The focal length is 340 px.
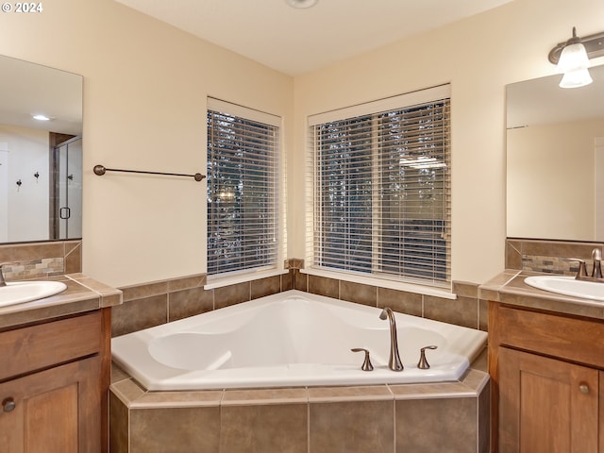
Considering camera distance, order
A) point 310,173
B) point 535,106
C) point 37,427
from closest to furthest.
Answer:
point 37,427 < point 535,106 < point 310,173

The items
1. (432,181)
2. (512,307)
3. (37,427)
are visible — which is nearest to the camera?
(37,427)

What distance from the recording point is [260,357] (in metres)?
2.29

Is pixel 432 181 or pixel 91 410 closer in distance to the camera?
pixel 91 410

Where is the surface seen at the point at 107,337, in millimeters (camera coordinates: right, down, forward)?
(-818, 466, 1430)

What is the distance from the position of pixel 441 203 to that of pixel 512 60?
0.88 m

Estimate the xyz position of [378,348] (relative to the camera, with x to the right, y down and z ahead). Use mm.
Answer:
(494, 785, 2188)

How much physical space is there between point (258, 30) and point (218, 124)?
0.67 meters

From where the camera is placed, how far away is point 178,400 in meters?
1.29

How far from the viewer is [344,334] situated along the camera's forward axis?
2.33m

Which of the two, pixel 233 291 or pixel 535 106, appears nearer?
pixel 535 106

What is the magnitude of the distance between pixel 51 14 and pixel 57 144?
2.08 feet

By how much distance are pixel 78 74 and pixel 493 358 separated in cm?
246

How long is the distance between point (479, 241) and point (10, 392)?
2.31m

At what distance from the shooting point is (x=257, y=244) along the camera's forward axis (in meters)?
2.78

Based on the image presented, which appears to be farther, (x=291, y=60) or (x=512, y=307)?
(x=291, y=60)

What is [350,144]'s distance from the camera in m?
2.72

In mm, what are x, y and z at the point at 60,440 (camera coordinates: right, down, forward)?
(-926, 821, 1308)

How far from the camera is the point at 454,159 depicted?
212 centimetres

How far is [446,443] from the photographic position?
1.33 m

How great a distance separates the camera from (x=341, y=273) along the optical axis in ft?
9.08

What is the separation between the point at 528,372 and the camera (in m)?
1.44

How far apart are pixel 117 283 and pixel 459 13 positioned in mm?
2525
